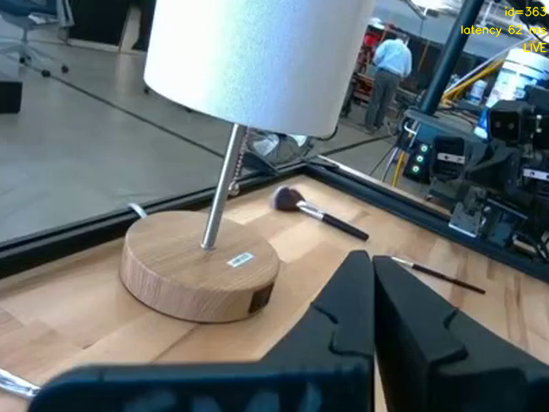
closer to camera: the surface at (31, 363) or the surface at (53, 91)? The surface at (31, 363)
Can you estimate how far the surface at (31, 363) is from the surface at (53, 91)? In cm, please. 269.9cm
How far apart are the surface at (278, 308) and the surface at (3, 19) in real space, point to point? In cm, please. 380.5cm
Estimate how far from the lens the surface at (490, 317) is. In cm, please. 38.0cm
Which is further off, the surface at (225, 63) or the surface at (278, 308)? The surface at (278, 308)
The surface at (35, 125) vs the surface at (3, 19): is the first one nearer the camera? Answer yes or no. Yes
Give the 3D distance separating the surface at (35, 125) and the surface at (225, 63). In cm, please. 223.3cm
